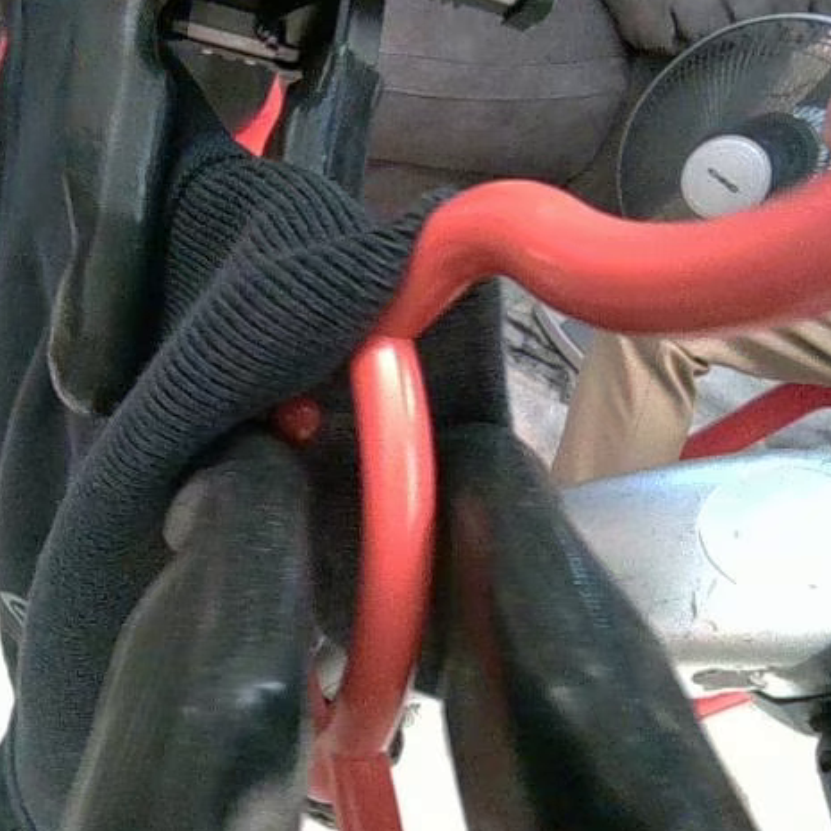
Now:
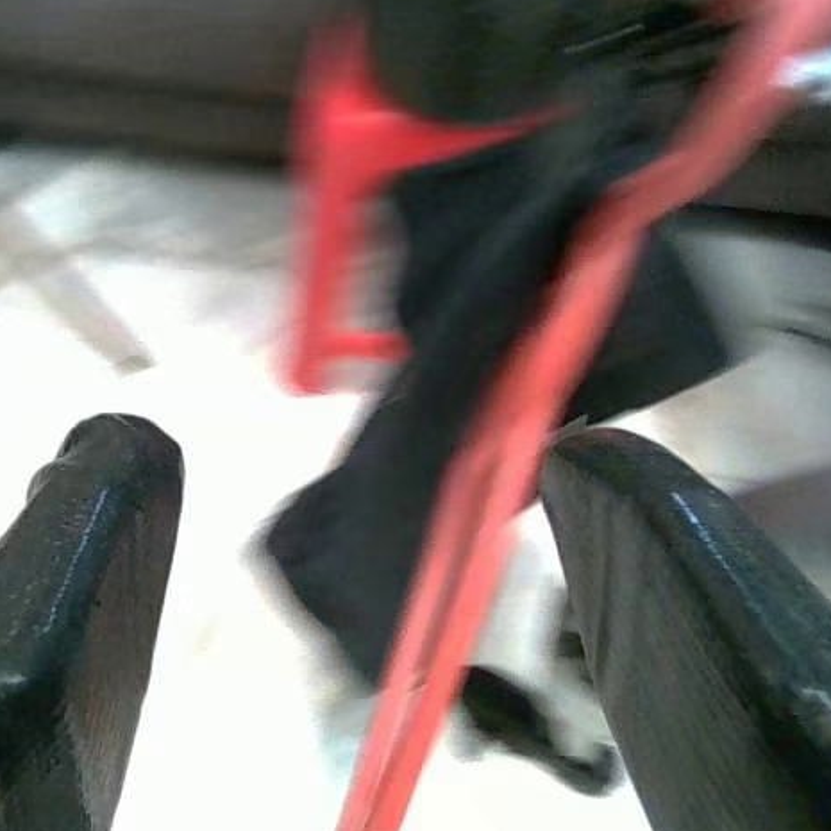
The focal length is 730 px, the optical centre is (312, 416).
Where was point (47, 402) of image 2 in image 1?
out of view
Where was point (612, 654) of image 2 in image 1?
on the gripper
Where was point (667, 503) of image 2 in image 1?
on the gripper
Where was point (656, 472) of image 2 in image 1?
on the gripper
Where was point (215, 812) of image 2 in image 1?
out of view
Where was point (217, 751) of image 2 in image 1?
out of view
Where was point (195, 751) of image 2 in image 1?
out of view
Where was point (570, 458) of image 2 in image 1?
on the gripper
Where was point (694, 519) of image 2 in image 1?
on the gripper
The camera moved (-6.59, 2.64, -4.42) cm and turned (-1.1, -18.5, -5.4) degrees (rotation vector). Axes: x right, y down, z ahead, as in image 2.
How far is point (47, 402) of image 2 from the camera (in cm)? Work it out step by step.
In image 1: out of view, so can't triangulate
Estimated depth ~ 100.8 cm
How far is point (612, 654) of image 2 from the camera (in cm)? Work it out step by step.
In image 1: it moves with the camera, so can't triangulate
Estimated depth ~ 8.2 cm
